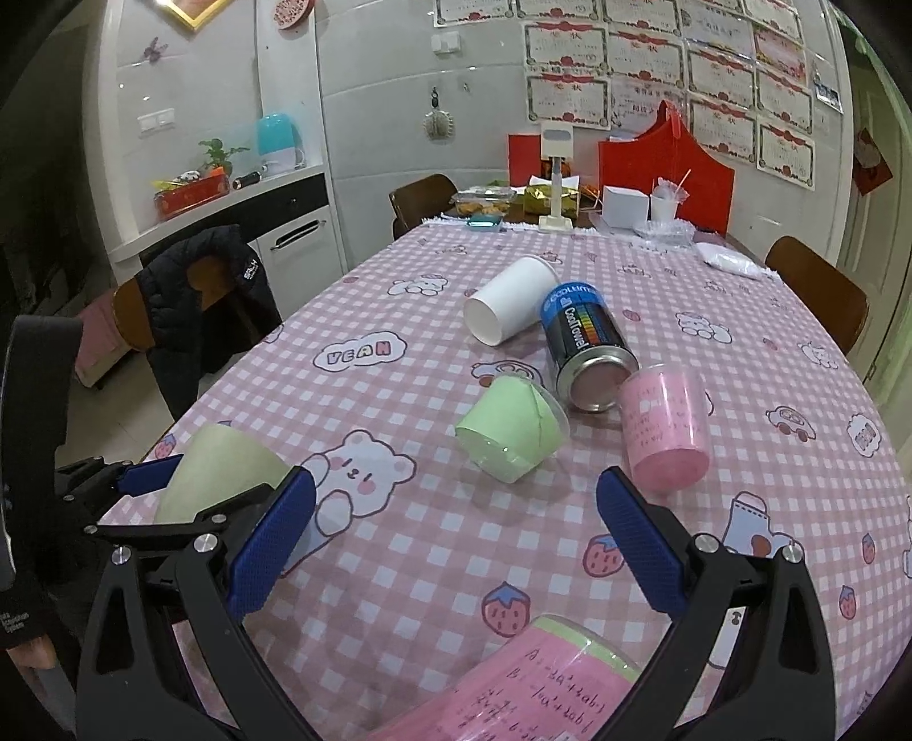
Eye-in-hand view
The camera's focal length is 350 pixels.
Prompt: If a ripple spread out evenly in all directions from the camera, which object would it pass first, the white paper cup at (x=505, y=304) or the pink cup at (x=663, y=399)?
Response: the pink cup

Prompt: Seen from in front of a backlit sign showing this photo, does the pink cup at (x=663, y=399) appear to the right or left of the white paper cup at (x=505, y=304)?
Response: right

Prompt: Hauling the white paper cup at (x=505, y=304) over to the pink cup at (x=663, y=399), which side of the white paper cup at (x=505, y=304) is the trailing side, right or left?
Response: left

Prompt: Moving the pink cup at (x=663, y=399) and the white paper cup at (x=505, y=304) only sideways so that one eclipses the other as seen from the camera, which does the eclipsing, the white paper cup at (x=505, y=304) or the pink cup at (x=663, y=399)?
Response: the pink cup

